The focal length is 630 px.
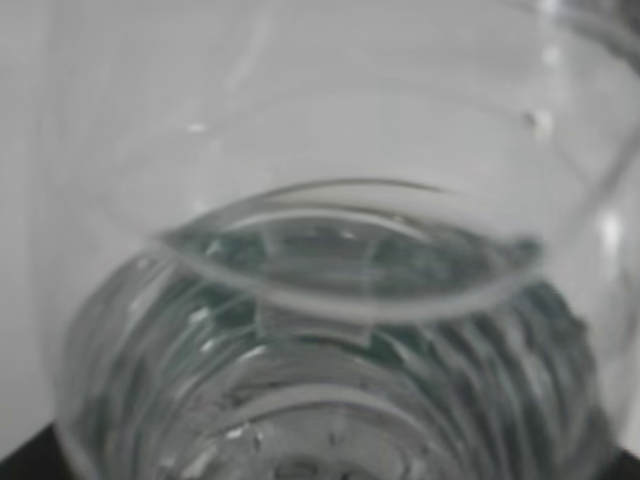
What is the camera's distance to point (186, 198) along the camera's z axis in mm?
277

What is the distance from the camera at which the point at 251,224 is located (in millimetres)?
262

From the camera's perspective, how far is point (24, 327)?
196 mm

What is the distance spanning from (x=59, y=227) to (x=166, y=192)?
0.165ft

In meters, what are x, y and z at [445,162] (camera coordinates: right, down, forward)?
(0.064, -0.039, 0.319)

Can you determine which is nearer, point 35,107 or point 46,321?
point 46,321

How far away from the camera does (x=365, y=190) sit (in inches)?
11.50

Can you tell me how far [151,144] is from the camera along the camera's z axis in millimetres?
312

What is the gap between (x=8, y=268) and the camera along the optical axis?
216mm

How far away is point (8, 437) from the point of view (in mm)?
166

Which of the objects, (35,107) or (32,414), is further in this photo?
(35,107)

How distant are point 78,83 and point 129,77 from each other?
1.14 inches

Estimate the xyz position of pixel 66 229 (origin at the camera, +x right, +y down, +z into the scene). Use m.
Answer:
(-0.101, -0.004, 0.248)

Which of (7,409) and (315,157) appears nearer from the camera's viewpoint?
(7,409)

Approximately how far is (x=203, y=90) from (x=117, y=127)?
59mm

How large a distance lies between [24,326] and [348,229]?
12.8 cm

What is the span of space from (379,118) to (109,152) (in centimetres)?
14.6

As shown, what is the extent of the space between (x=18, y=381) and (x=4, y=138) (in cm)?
14.7

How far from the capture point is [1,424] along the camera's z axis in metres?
0.17

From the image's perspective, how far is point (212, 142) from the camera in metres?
0.32

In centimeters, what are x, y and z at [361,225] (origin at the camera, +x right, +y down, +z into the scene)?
(1.8, -0.6, 26.8)
